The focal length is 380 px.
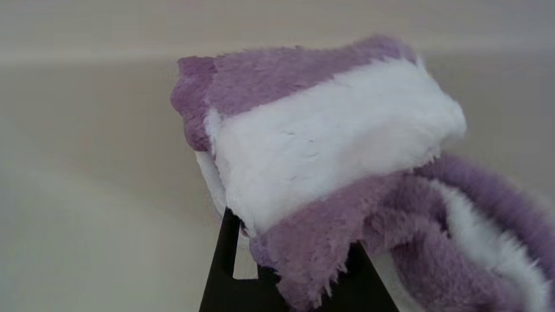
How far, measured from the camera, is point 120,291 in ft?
0.627

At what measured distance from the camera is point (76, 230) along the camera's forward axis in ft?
0.630

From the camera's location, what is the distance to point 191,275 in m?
0.201

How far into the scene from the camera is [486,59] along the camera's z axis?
0.471 ft

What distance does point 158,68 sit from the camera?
0.161m

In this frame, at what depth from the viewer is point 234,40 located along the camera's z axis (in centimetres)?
16.4

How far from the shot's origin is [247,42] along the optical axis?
0.535ft
